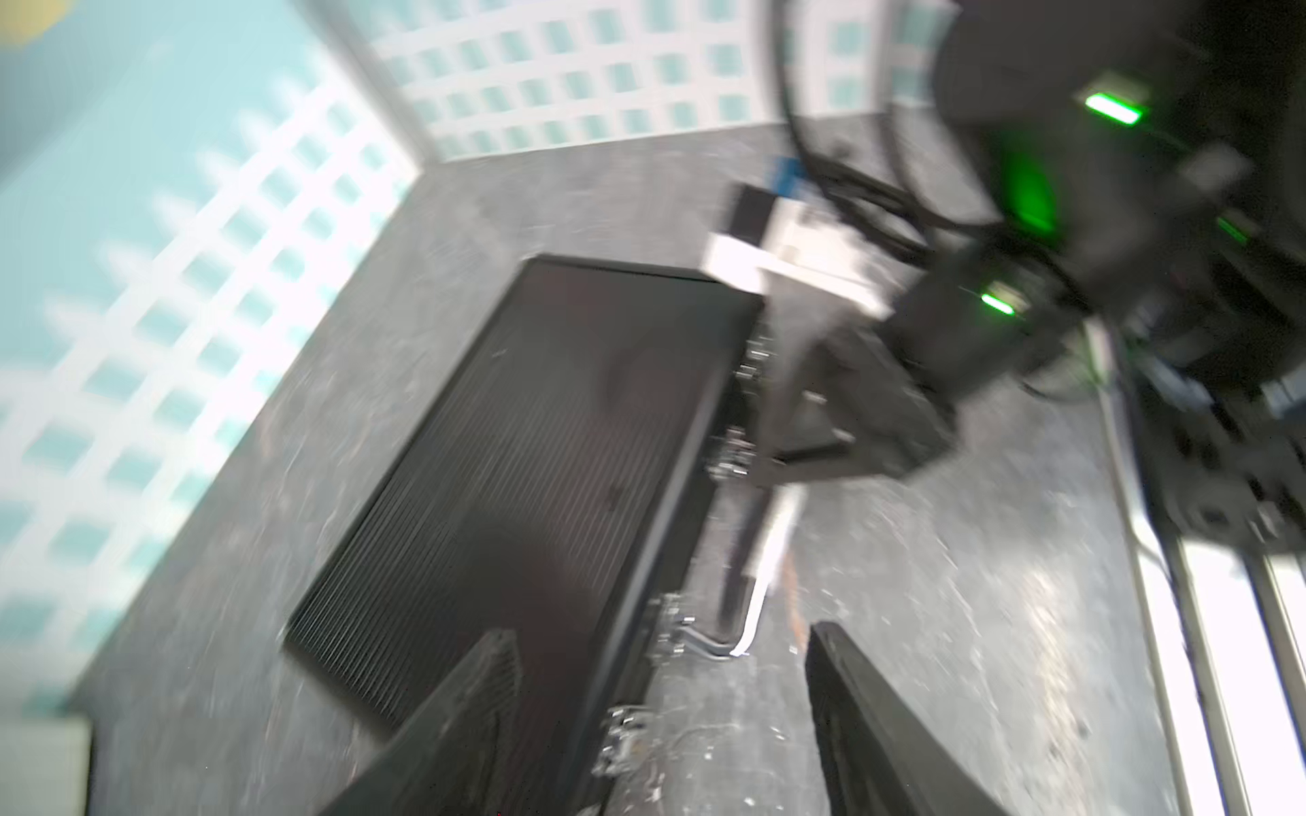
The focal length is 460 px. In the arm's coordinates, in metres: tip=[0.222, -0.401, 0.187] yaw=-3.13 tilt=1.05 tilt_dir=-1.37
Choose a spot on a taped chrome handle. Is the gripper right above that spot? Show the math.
Taped chrome handle: pixel (764, 564)
Going straight down, the gripper lands at: (768, 677)
Gap right in the image ≈ 0.004 m
Gap up in the image ≈ 0.054 m
Image right, in the arm's axes = (cos(yaw), sin(yaw)) = (cos(-3.13), sin(-3.13)) = (-1.000, -0.012)
Image up, in the arm's axes = (-sin(yaw), cos(yaw)) = (0.012, -1.000)
Move = gap right × image right + gap up × image up = 0.004 × (-1.000, -0.012) + 0.054 × (0.012, -1.000) = (-0.003, -0.054) m
Target = tip + move = (0.222, -0.401) + (-0.003, -0.054) = (0.219, -0.455) m
Distance to move = √((-0.003)² + (-0.054)²) = 0.054 m
Lined up (within 0.02 m)? 0.054 ≥ 0.02, so no
